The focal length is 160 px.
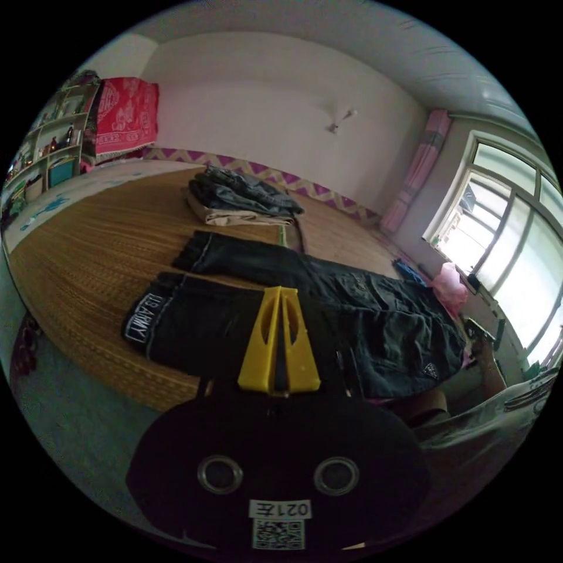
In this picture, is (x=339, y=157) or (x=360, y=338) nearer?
(x=360, y=338)

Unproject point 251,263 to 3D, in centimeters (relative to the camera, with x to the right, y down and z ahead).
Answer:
(-8.8, -6.9, 46.0)

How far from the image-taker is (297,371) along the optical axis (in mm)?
67

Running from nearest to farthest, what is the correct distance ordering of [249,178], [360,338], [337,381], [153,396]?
[337,381]
[153,396]
[360,338]
[249,178]

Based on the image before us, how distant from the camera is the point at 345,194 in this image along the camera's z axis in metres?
2.16

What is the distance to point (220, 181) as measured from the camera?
1.714 feet

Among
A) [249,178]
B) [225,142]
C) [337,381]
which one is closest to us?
[337,381]

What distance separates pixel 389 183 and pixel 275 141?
5.927ft

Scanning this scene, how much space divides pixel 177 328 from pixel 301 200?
1780 millimetres

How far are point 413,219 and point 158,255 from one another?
108.13 inches

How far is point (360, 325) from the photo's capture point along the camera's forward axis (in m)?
0.42

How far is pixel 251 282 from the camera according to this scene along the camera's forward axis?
0.41 meters

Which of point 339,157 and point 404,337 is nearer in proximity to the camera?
point 404,337

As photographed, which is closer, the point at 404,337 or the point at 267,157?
the point at 404,337

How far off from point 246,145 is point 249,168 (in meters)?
0.33

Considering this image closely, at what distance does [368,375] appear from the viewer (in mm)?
326

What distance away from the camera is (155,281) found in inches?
10.94

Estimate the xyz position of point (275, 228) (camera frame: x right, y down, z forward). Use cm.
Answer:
(-3.3, -26.4, 71.8)

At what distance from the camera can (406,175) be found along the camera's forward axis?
1.82 meters

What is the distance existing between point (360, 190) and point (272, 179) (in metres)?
1.33

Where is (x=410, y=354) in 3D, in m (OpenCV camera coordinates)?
(0.414, 0.218, 0.422)

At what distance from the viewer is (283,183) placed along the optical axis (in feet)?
6.75

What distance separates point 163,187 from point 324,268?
1.02 meters
